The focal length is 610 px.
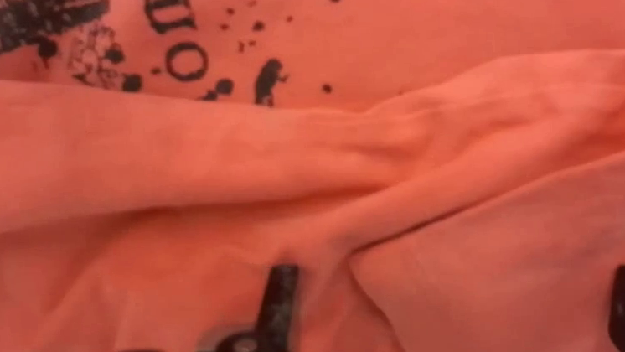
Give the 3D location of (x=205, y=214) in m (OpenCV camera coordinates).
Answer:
(-0.028, 0.010, 0.161)

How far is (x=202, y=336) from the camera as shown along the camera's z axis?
0.160 meters

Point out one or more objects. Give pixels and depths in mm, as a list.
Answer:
- sleeve (148,158): 152 mm

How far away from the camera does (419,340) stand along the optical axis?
0.157 m

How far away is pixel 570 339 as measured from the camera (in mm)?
158

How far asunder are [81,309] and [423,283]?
0.302 ft

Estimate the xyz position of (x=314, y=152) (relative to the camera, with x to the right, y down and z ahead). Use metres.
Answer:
(0.001, -0.006, 0.152)

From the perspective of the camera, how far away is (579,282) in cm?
15.4

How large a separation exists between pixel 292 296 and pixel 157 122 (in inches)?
2.15

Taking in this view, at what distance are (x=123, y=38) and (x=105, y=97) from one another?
15 mm

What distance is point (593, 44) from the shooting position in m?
0.147

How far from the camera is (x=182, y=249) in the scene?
0.162 m

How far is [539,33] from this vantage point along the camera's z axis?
0.147 metres

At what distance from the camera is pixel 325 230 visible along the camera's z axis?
5.99 inches

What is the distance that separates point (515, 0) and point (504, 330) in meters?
0.082
